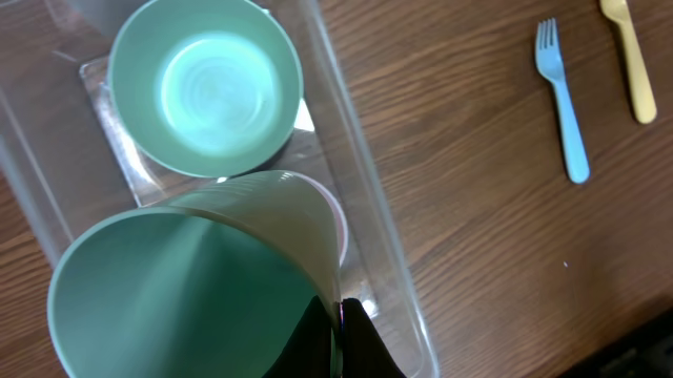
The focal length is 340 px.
delta depth the spot at column 430, row 311 vs the spot at column 244, row 105 (mm)? Reply in plain English.

The spot at column 430, row 311 is farther from the camera than the spot at column 244, row 105 by 66 millimeters.

whats closer to the camera the spot at column 203, row 293 or the spot at column 325, row 328
Reply in plain English.

Of the two, the spot at column 203, row 293 and the spot at column 325, row 328, the one nearest the camera is the spot at column 325, row 328.

How far is the spot at column 421, row 277 from me, looking through this camera (mm)? Reply in plain English.

Relative to the camera, the spot at column 421, row 277 sits at a depth of 327 millimeters.

What's the length of the vector from the spot at column 203, row 293 to the spot at column 430, row 311 (mm)? Reply in plain English.

The 3D distance between the spot at column 203, row 293 and the spot at column 430, row 311 comes to 250 millimeters.

Please tell me the depth of the spot at column 434, row 300 as seen from the camera. Report lengths in mm. Reply in plain English.

The depth of the spot at column 434, row 300 is 332 millimeters.

For this image, determine the depth of the spot at column 434, row 338. Report lengths in mm. Reply in plain English.

By my estimate, the spot at column 434, row 338 is 336 millimeters from the camera.

